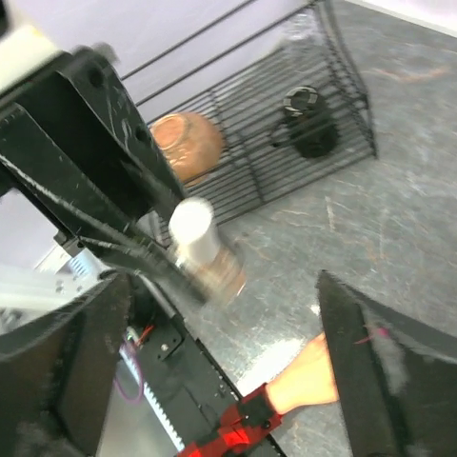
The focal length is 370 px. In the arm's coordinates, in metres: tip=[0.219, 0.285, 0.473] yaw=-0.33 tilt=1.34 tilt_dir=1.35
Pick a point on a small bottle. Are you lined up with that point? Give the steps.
Small bottle: at (204, 256)
Going straight down, the gripper lands at: (357, 371)
Offset right in the picture: about -0.010 m
Offset up in the picture: about 0.013 m
Picture right, in the arm's axes = (cos(yaw), sin(yaw)) = (cos(-0.33), sin(-0.33)) = (0.946, -0.324)
Picture up, in the arm's axes = (-sin(yaw), cos(yaw)) = (0.324, 0.946)
Move = offset right * picture right + offset up * picture up = -0.010 * (0.946, -0.324) + 0.013 * (0.324, 0.946) = (-0.005, 0.016) m
Goal = tip + move = (0.219, 0.285) + (-0.005, 0.016) = (0.214, 0.301) m
Distance to move = sqrt((-0.005)^2 + 0.016^2) = 0.017 m
Lined up (within 0.02 m)? 0.017 < 0.02, so yes
